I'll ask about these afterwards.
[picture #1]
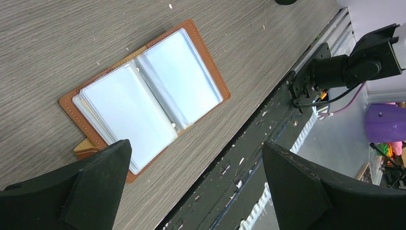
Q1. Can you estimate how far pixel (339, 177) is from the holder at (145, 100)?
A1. 188 millimetres

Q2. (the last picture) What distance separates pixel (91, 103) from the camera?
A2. 199 millimetres

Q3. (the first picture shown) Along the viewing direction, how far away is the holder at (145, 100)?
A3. 232 millimetres

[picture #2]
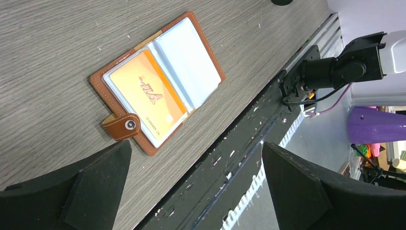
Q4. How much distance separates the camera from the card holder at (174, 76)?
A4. 265 millimetres

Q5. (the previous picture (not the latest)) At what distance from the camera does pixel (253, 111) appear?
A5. 363 millimetres

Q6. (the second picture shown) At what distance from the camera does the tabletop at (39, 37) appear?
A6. 185 millimetres

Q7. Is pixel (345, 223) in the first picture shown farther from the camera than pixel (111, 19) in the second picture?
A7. no

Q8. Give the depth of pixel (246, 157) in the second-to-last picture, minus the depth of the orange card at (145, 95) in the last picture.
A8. 108 millimetres

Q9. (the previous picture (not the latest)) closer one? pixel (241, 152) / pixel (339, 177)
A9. pixel (339, 177)

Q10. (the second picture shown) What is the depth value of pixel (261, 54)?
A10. 407 millimetres

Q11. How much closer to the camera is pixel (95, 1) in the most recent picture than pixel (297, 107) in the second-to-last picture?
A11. 217 millimetres

